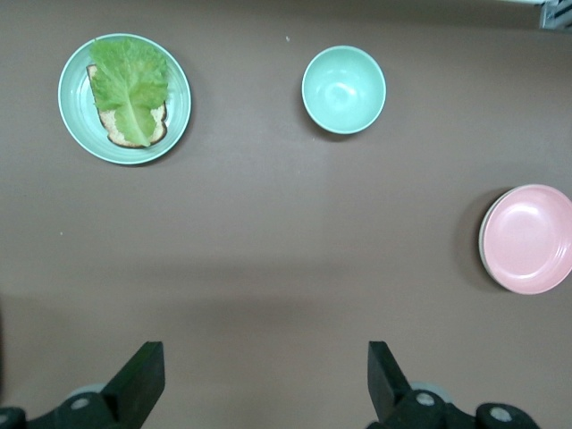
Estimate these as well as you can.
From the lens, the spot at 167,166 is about 22.7 in away.
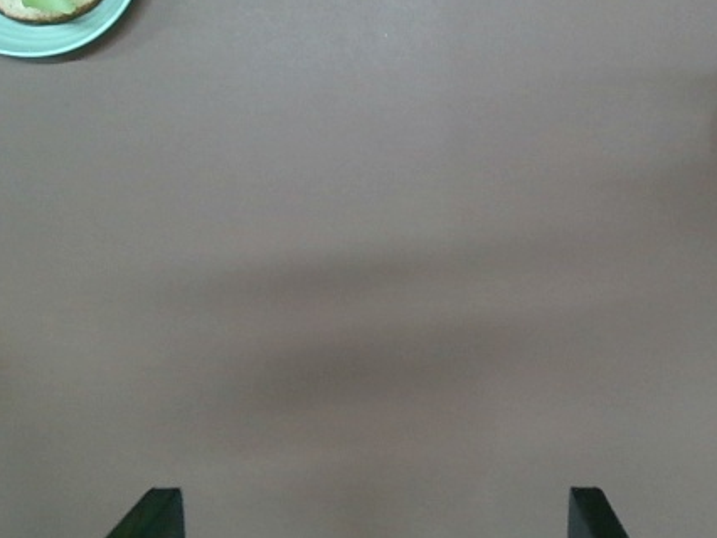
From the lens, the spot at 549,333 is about 24.3 in away.
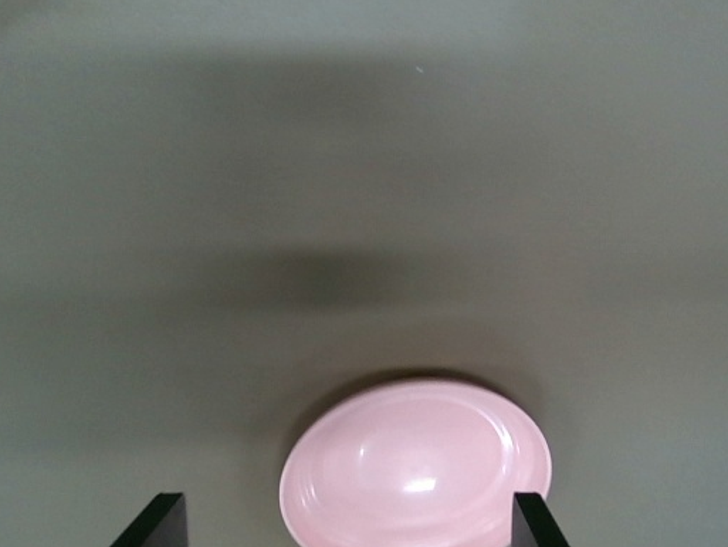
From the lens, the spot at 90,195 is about 12.1 in away.
